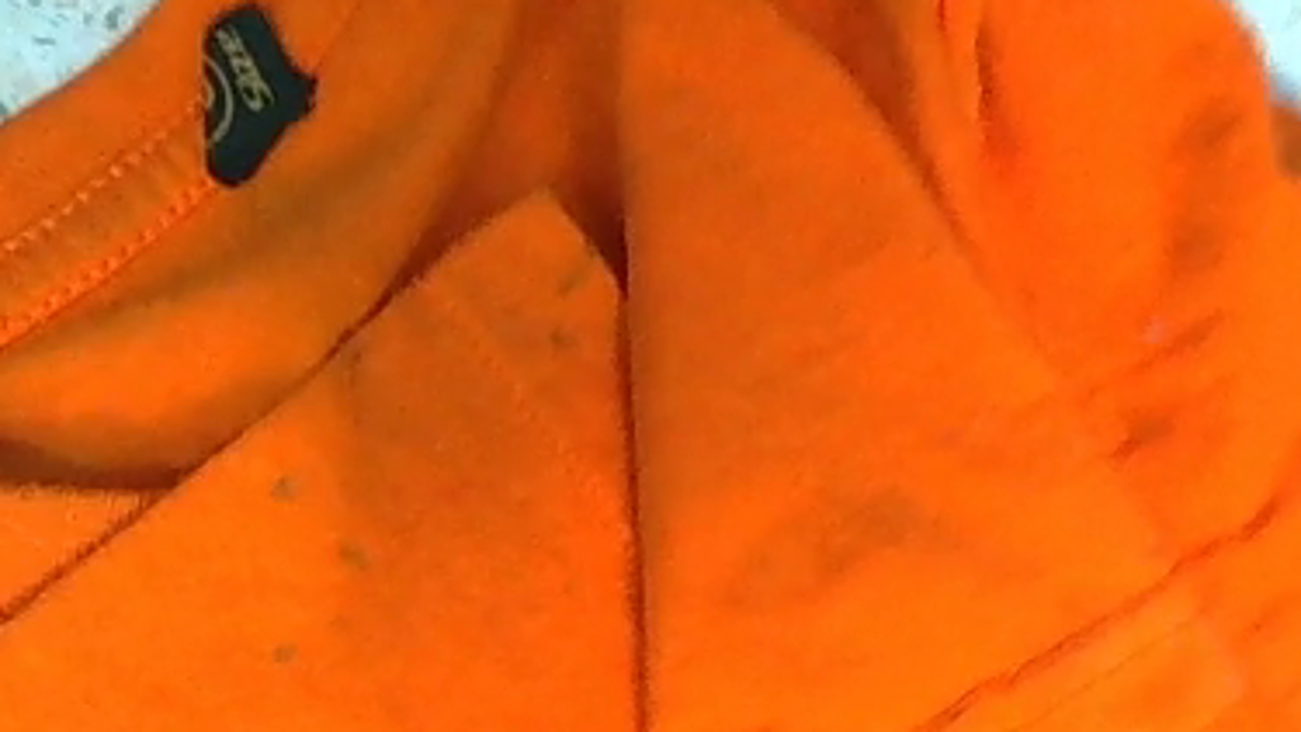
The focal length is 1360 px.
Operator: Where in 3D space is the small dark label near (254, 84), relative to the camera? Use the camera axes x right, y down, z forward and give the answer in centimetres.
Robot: (-5.0, -3.2, 16.8)
